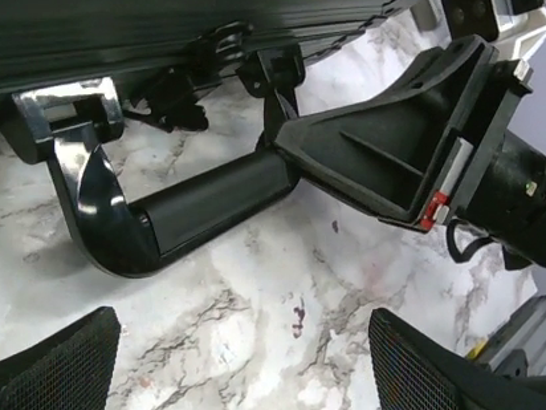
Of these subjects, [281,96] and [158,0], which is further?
[281,96]

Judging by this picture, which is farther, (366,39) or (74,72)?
(366,39)

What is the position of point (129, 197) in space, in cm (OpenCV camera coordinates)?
(-6.5, -0.3, 23.6)

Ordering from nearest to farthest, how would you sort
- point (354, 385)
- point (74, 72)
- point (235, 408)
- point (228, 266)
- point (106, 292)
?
1. point (74, 72)
2. point (106, 292)
3. point (235, 408)
4. point (228, 266)
5. point (354, 385)

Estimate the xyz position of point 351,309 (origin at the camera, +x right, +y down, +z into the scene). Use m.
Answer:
(0.053, 0.071, 0.346)

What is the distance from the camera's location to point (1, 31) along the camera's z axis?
119mm

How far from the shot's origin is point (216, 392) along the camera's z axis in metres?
0.240

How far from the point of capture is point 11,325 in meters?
0.180

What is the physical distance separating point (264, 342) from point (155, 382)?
7.4cm

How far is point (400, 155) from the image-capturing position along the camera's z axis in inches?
10.40

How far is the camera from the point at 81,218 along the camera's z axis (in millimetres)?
153

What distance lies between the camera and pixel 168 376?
223mm

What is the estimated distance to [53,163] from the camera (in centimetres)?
15.1

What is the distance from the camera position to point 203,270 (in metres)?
0.257

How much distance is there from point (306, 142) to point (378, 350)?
0.453 feet

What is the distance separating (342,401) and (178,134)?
0.186 metres

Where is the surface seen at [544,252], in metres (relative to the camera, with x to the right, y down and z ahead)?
(0.159, 0.028, 0.304)

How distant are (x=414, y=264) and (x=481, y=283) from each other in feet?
0.506

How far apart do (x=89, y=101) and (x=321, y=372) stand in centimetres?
21.2

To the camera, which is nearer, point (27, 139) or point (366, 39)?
point (27, 139)

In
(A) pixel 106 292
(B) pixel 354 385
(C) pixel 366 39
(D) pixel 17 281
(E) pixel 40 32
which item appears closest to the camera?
(E) pixel 40 32

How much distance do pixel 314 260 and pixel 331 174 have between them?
9.0 centimetres

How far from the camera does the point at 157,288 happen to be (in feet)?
0.764
